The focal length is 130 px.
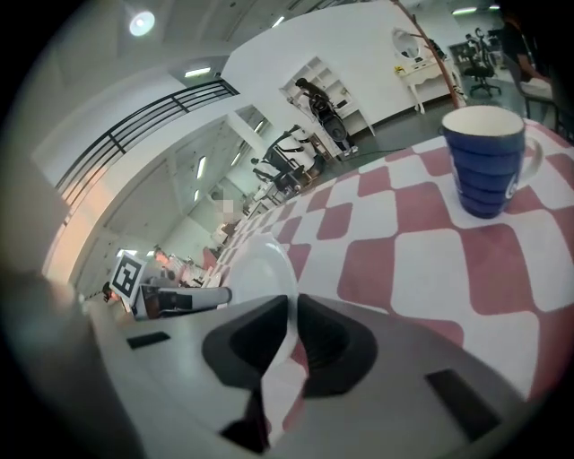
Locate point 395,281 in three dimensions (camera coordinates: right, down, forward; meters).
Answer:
(0.105, 0.054, 0.112)

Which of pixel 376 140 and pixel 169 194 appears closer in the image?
pixel 376 140

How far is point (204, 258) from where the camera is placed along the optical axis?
4.022m

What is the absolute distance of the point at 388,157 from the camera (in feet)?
0.778

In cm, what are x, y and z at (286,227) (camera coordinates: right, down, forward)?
(-1.6, -0.5, 36.7)

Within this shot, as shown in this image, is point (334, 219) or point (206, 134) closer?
point (334, 219)

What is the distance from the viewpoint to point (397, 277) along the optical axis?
11.4 cm

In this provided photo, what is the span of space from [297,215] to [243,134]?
335.7 centimetres

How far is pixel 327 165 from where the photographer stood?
2656mm

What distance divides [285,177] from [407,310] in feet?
7.445

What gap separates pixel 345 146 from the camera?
87.64 inches

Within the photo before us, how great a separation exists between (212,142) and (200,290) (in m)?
4.687

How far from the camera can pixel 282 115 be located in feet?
9.003

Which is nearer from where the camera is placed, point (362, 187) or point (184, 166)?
point (362, 187)

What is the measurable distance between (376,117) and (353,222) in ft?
11.183

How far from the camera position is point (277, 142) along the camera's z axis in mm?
2285

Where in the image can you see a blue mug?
[484, 159]

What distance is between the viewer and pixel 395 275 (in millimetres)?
116
